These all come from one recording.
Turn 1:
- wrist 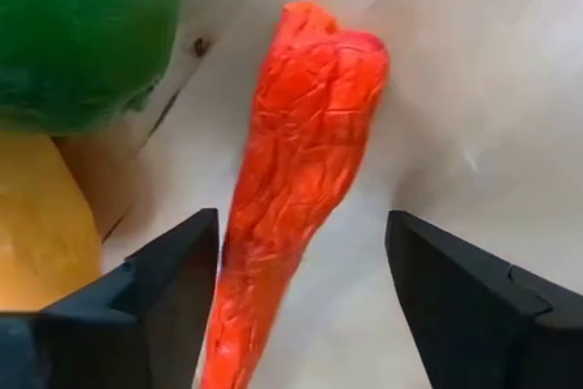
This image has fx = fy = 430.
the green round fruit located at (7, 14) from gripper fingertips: 8 cm.
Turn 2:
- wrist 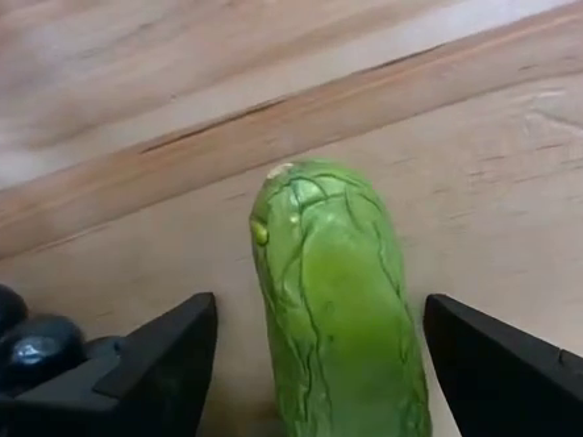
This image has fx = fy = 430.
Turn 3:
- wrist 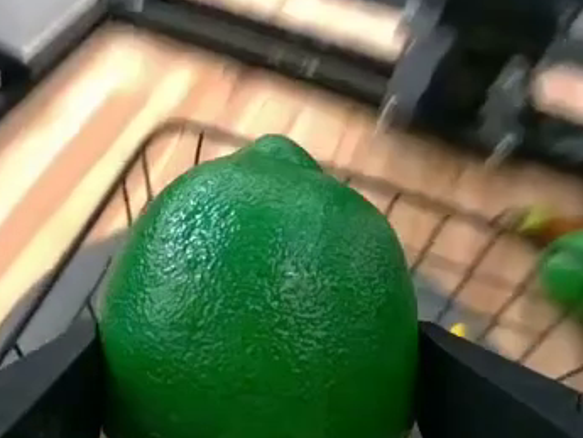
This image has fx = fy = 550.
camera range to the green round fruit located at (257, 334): 8 cm.
